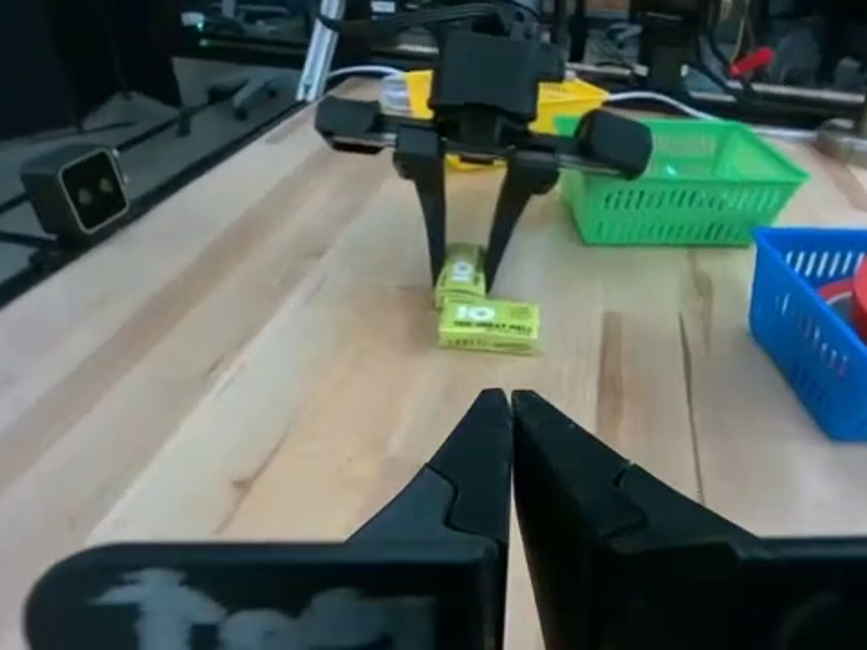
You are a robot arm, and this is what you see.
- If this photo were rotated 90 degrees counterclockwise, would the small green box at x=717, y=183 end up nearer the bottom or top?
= top
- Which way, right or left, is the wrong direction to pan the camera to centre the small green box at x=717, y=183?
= left
